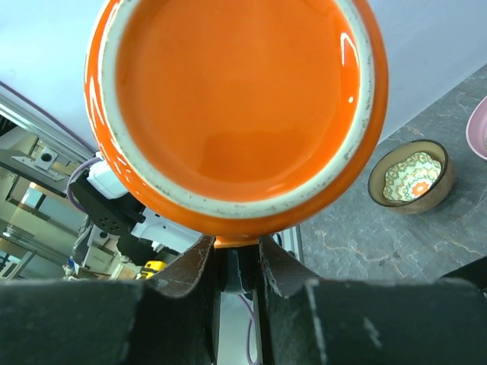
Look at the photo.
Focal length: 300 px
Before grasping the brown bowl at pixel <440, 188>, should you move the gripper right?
yes
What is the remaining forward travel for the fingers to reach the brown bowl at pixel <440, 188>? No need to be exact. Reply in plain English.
Close to 186mm.
